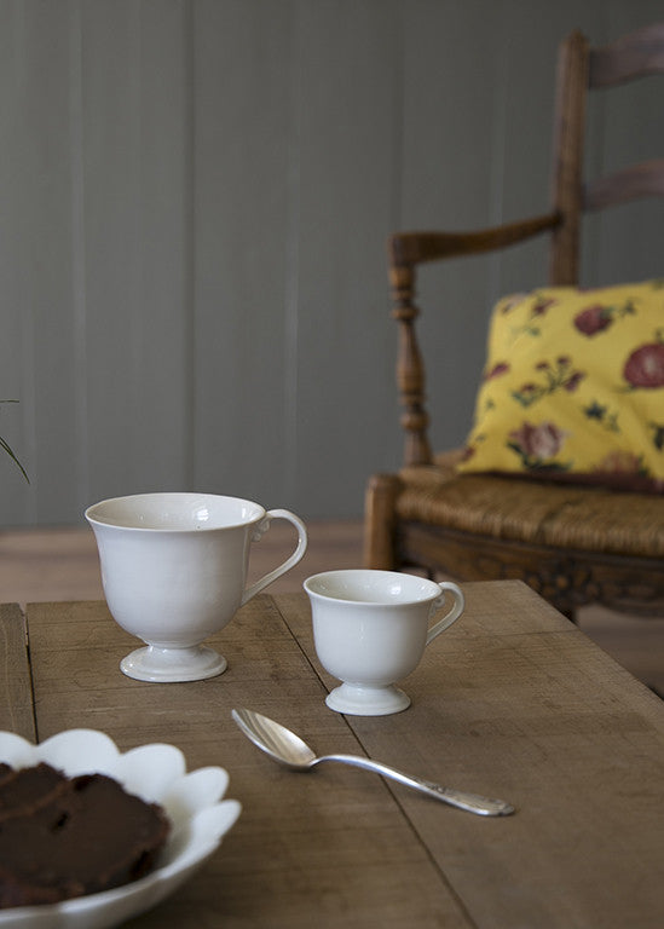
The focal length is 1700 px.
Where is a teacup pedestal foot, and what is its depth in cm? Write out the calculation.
Pixel: (173, 664)
Opposite edges: (120, 665), (226, 663)
Span in pixels = sqrt((226 - 120)^2 + (665 - 663)^2) = 106 px
Real span: about 5.7 cm
Distance from the camera = focal length * real span / span in pixels = 1700 * 5.7 / 106 = 91.4 cm
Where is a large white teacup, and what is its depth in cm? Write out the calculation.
Pixel: (179, 573)
Opposite edges: (138, 678), (211, 494)
Span in pixels = sqrt((211 - 138)^2 + (678 - 494)^2) = 198 px
Real span: about 10.4 cm
Distance from the camera = focal length * real span / span in pixels = 1700 * 10.4 / 198 = 89.3 cm
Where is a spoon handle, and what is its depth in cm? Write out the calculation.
Pixel: (428, 786)
Opposite edges: (319, 757), (513, 811)
Span in pixels = sqrt((513 - 319)^2 + (811 - 757)^2) = 201 px
Real span: about 8.9 cm
Distance from the camera = focal length * real span / span in pixels = 1700 * 8.9 / 201 = 75.3 cm
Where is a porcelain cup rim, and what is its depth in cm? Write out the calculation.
Pixel: (174, 496)
Opposite edges: (85, 513), (266, 513)
Span in pixels = 266 - 85 = 181 px
Real span: about 9.9 cm
Distance from the camera = focal length * real span / span in pixels = 1700 * 9.9 / 181 = 93.0 cm
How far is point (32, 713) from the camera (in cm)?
85.5
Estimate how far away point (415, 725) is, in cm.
84.8
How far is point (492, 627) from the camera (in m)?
1.005
